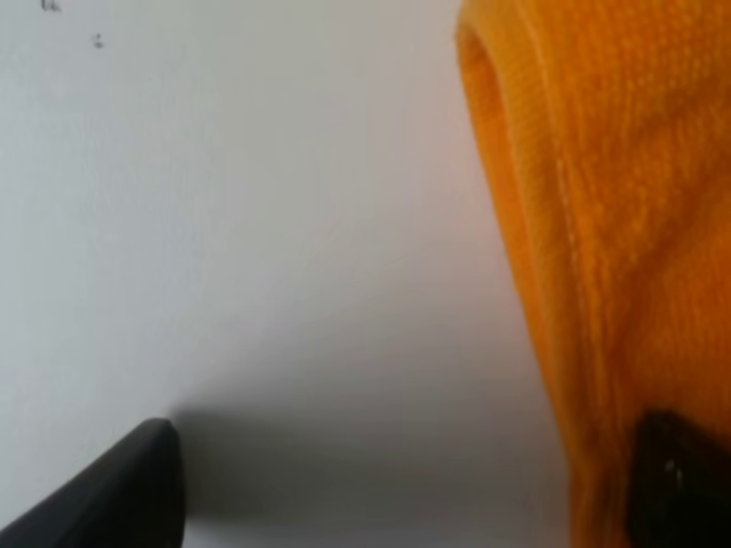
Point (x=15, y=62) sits 10.9 centimetres from the camera.
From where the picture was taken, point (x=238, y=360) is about 11.9 centimetres away.
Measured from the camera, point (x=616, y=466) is 11.7 centimetres away.
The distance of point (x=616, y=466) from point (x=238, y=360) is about 6.6 centimetres.
